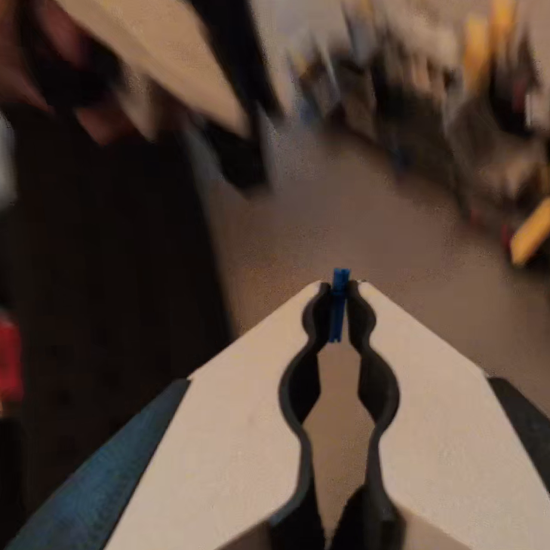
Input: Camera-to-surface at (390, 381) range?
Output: ~9.0 cm
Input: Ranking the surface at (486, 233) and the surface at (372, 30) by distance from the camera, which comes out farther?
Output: the surface at (372, 30)
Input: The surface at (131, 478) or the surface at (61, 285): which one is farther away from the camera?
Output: the surface at (61, 285)
